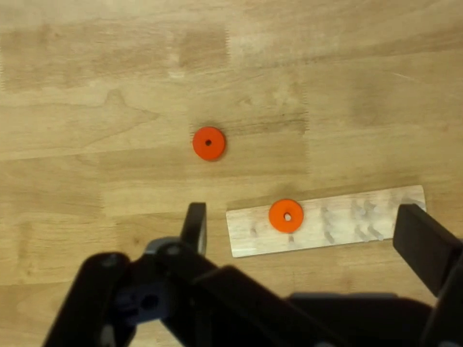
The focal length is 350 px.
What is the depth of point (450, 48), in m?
0.377
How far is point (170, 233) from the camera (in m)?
0.419
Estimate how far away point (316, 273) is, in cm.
40.7
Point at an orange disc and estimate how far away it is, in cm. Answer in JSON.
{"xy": [284, 211], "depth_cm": 38.7}
